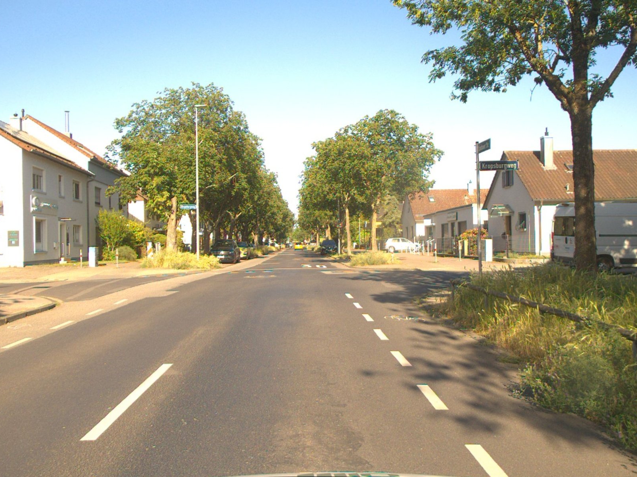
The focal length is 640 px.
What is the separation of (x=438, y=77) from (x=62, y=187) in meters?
34.2

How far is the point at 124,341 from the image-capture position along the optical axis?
9.72 meters

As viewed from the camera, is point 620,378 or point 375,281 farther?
point 375,281

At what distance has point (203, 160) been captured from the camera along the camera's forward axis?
3788 cm

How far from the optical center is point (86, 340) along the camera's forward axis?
1005 cm

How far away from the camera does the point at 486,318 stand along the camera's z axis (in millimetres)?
10271

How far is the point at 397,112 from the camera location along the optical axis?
113 feet

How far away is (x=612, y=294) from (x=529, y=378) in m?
4.18

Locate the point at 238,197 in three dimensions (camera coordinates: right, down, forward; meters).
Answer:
(-6.60, -3.20, 53.01)

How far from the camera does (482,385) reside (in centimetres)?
678

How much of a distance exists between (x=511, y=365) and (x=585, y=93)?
20.3 feet

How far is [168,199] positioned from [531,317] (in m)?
31.5

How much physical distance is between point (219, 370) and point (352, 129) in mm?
30564

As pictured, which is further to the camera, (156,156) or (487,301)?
(156,156)

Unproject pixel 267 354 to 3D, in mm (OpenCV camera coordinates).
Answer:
(-662, 1441, 8373)

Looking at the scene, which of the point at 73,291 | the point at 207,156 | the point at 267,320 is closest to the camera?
the point at 267,320

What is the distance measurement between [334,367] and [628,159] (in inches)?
1412

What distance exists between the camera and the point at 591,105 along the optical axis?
38.3ft

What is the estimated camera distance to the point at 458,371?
7.34m

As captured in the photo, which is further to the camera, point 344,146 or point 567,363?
point 344,146

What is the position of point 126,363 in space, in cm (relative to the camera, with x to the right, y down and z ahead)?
(-236, 147, 790)

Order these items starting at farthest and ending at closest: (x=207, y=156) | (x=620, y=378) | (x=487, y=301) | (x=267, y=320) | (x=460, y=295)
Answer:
(x=207, y=156), (x=460, y=295), (x=267, y=320), (x=487, y=301), (x=620, y=378)

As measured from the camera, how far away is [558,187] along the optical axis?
3507cm
